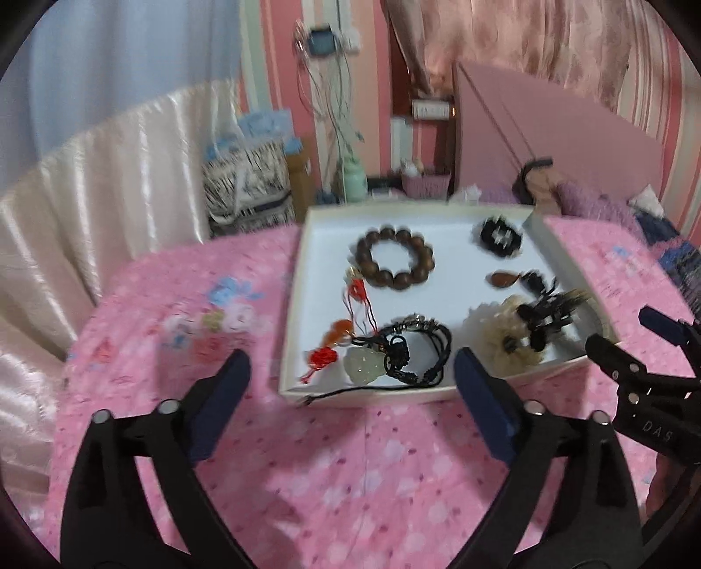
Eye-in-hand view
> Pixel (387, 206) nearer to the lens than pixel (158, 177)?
yes
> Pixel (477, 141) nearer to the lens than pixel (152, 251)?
no
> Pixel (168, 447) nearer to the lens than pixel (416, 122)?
yes
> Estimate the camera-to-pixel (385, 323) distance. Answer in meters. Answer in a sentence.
The distance between the lens and pixel (385, 323) is 0.249 metres.
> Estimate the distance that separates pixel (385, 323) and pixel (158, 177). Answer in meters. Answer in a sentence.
The distance of pixel (385, 323) from pixel (158, 177) is about 0.476 metres.
